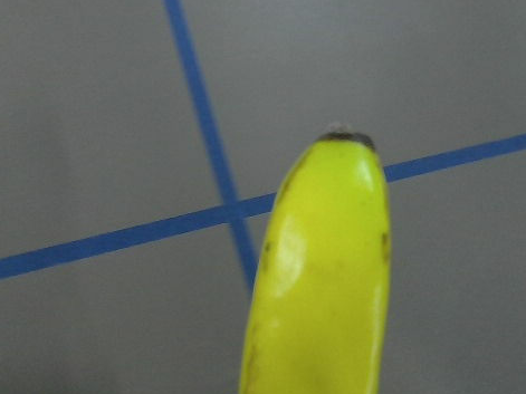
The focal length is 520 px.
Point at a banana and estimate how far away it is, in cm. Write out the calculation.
Position in the image: (319, 300)
Opposite edges: (258, 269), (389, 284)
Apparent span = sqrt((389 - 258)^2 + (284 - 269)^2) = 132 px
Physical span ≈ 3.3 cm
Distance = focal length * physical span / apparent span = 520 * 3.3 / 132 = 13.0 cm
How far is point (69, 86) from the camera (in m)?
0.305
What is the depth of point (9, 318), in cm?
26.9
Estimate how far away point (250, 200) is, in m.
0.297
